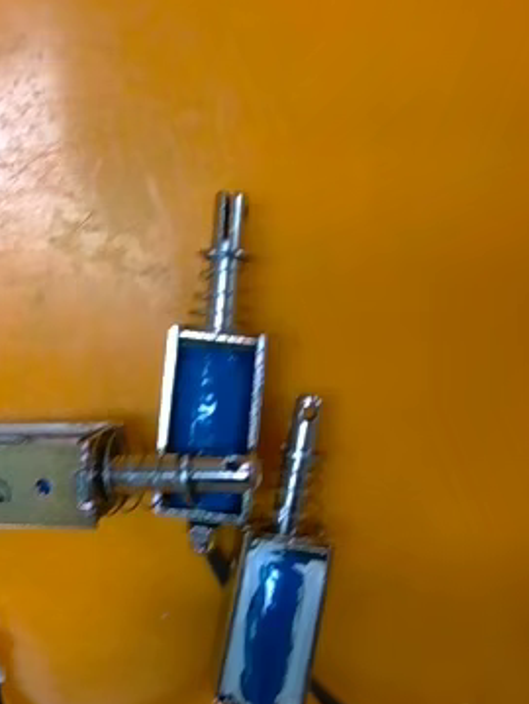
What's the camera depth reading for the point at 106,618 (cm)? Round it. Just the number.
14
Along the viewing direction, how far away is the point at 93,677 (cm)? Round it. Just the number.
14
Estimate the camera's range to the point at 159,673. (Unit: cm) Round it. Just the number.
14
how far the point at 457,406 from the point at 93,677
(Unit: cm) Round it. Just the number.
8
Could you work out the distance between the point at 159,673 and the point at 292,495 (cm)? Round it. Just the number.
5
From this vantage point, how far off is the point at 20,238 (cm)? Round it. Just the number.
13
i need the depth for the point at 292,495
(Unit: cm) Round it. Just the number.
13
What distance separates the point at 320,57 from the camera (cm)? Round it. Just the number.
13
